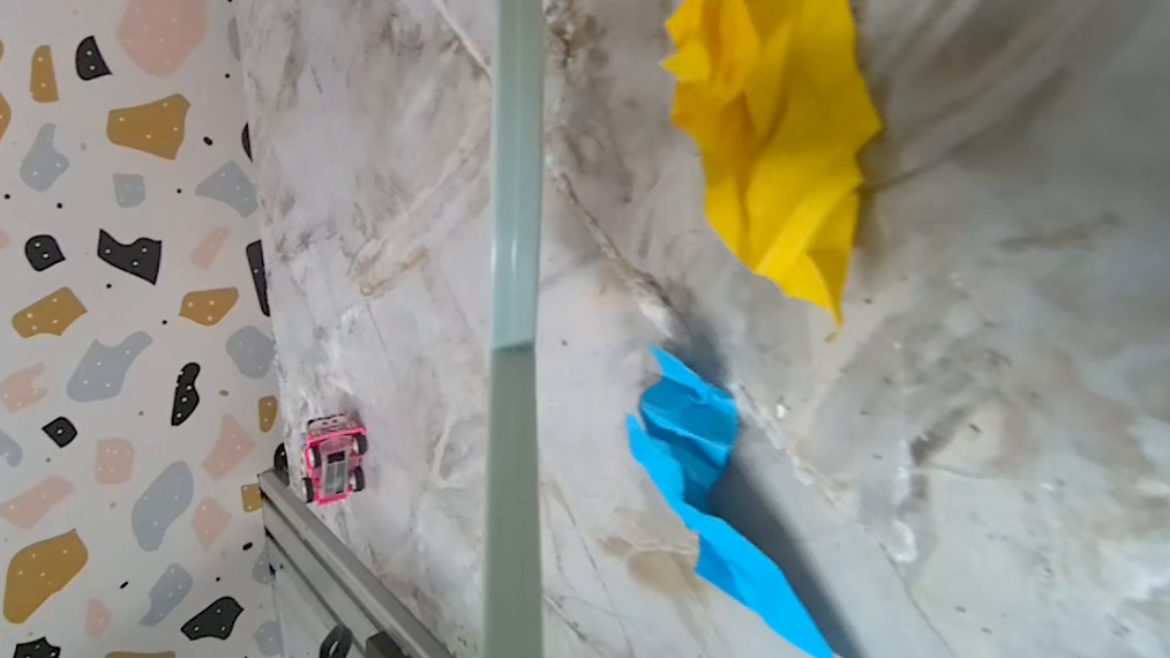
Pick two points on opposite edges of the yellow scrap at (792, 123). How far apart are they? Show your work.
Actual span: about 3.8 cm
Edge pixels: (700, 149), (872, 101)
Span in the image = sqrt((872 - 700)^2 + (149 - 101)^2) = 179 px
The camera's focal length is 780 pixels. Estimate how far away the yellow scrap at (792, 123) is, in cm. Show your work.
Distance from the camera = focal length * actual span / span in the image = 780 * 3.8 / 179 = 16.6 cm
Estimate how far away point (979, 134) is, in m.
0.140
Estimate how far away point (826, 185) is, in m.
0.163
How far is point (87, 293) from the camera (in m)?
0.530
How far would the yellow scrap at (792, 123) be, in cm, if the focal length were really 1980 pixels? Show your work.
Distance from the camera = focal length * actual span / span in the image = 1980 * 3.8 / 179 = 42.0 cm
